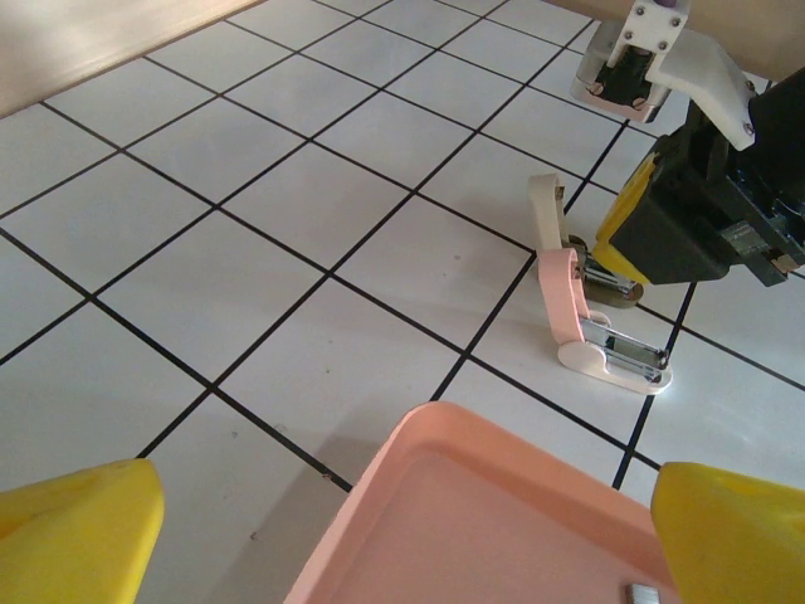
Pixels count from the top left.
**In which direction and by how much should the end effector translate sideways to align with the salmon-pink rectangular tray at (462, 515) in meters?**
Right: 0.027 m

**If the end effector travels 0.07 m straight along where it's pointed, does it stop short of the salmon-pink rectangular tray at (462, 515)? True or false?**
True

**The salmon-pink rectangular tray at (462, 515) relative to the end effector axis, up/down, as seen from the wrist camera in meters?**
Down: 0.120 m

